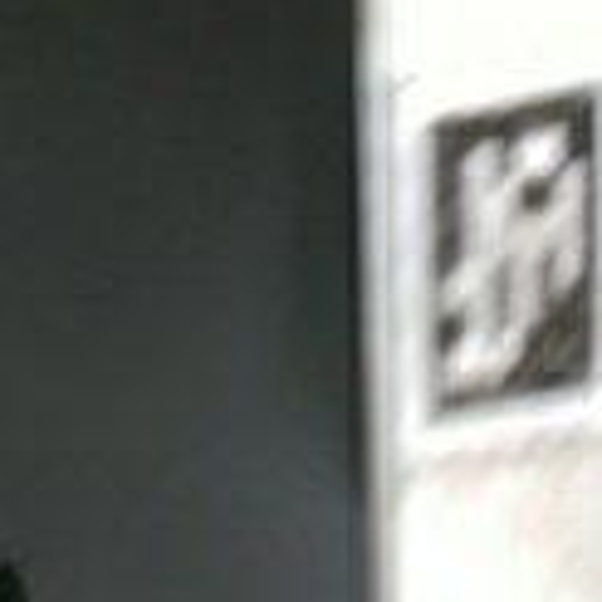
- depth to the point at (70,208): 0.12 metres
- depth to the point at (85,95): 0.12 metres
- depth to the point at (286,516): 0.13 metres
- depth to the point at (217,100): 0.12 metres
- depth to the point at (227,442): 0.13 metres
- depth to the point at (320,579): 0.13 metres
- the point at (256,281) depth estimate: 0.12 metres
